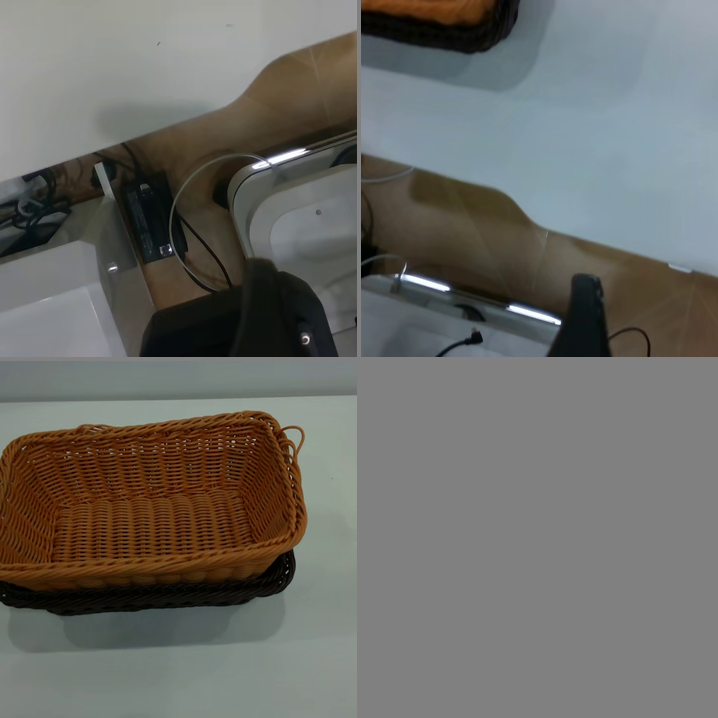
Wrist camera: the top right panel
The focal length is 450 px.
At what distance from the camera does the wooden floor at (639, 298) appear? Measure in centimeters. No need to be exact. 109
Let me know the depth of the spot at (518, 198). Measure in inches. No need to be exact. 17
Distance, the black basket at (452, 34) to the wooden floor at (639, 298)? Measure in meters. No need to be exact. 0.85
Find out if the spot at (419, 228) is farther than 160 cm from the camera No.
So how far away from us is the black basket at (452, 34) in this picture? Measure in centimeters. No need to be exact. 42
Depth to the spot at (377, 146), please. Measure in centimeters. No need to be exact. 46
